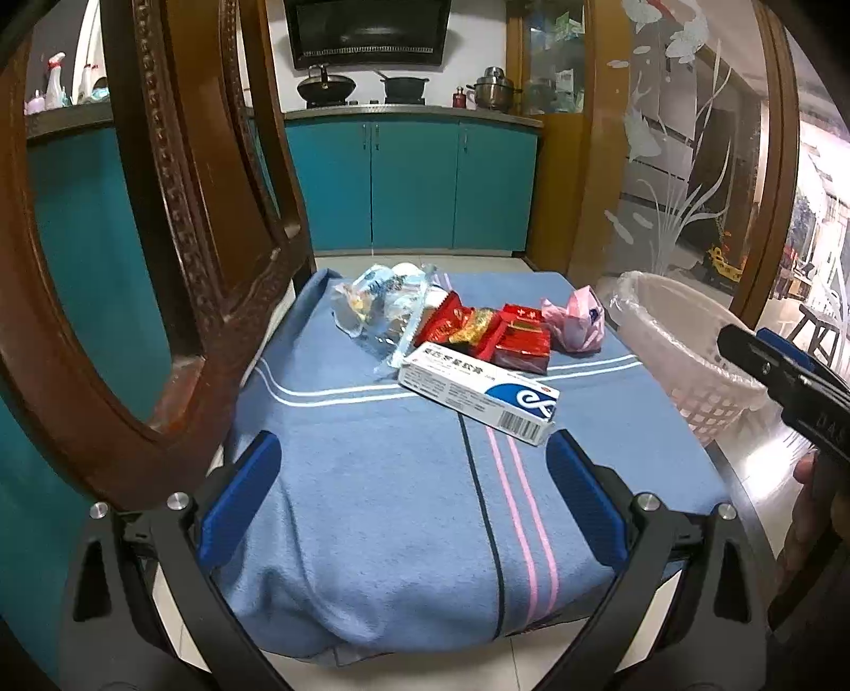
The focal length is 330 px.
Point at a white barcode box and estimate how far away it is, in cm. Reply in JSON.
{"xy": [503, 399], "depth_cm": 24.2}
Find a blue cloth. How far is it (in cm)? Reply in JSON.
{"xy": [367, 548], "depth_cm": 16.9}
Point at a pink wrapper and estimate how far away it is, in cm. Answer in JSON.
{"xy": [577, 327], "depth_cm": 30.4}
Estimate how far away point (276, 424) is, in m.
0.243
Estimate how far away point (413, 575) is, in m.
0.154
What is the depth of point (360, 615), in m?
0.138
